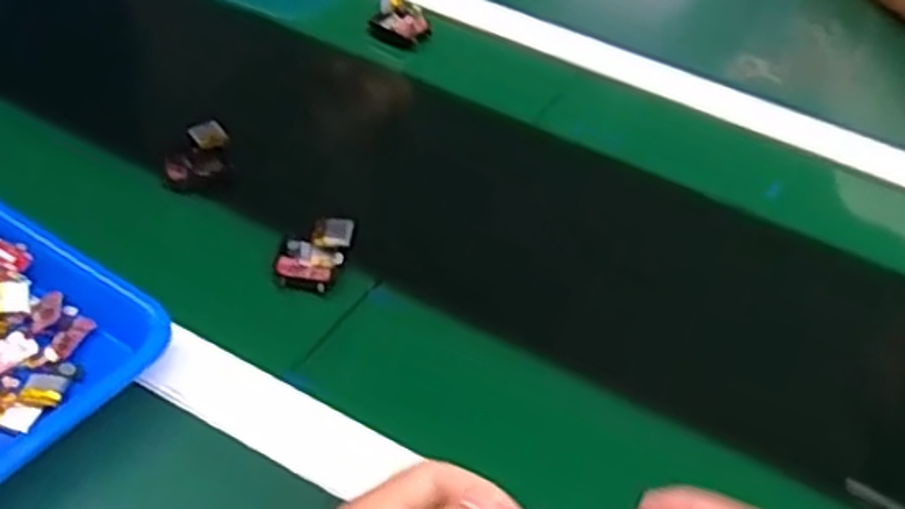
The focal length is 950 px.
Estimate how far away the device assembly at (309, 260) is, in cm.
55.1
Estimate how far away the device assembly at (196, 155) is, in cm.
62.0
